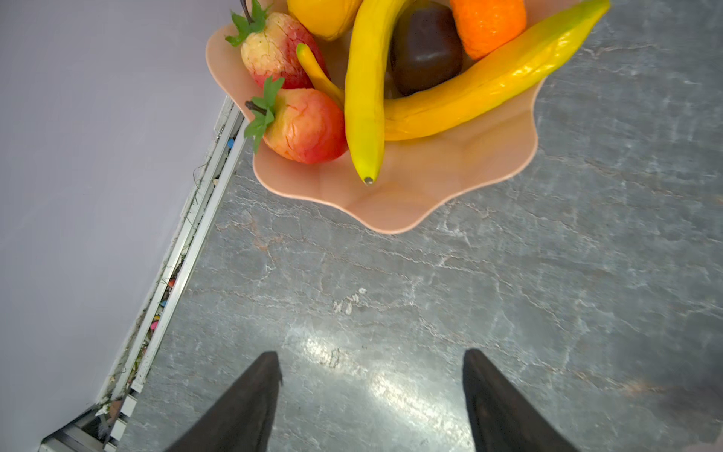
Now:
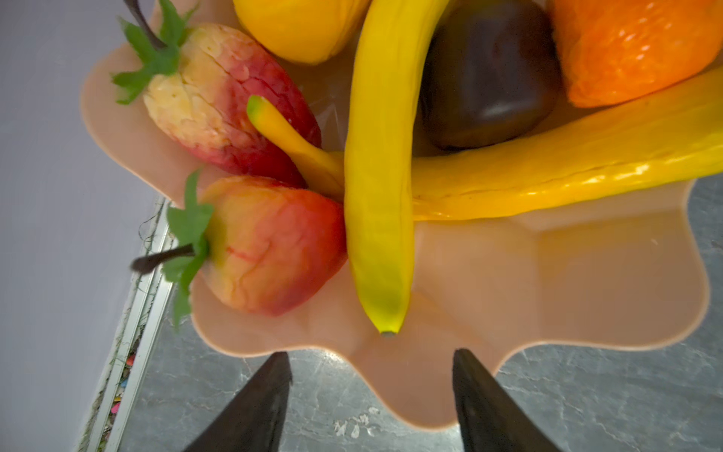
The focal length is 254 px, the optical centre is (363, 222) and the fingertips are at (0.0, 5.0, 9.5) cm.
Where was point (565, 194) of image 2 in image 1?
[468, 104]
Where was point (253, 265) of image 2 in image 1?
[299, 113]
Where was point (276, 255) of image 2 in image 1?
[310, 111]
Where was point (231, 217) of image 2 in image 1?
[287, 94]
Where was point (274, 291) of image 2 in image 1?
[308, 133]
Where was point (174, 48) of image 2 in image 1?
[260, 22]
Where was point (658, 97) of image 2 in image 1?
[504, 46]
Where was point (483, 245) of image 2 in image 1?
[432, 155]
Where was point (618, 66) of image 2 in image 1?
[477, 27]
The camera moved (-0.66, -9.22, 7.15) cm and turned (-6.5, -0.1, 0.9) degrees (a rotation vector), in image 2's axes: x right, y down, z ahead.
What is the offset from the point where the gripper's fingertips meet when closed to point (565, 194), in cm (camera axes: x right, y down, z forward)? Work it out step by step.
In image 1: (468, 104)
Lens distortion: small, but non-square pixels can throw off triangulation
Depth ≈ 10.3 cm
Right of the camera = (x - centre x) × depth / focal length = (565 - 363) × 10.3 / 254 = 8.2 cm
Down from the camera = (y - centre y) × depth / focal length = (194 - 222) × 10.3 / 254 = -1.1 cm
From the fingertips = (right, down, depth) - fingertips = (8.2, -1.1, 10.3) - (0.0, 5.0, 9.5) = (8.2, -6.1, 0.8) cm
Would the fingertips close on that exact spot? no
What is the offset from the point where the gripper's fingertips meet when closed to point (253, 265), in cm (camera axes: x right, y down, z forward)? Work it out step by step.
In image 1: (299, 113)
Lens distortion: small, but non-square pixels can throw off triangulation
Depth ≈ 7.8 cm
Right of the camera = (x - centre x) × depth / focal length = (253 - 363) × 7.8 / 254 = -3.4 cm
Down from the camera = (y - centre y) × depth / focal length = (265 - 222) × 7.8 / 254 = 1.3 cm
From the fingertips = (right, down, depth) - fingertips = (-3.4, 1.3, 7.8) - (0.0, 5.0, 9.5) = (-3.4, -3.7, -1.7) cm
Would the fingertips close on that exact spot? no
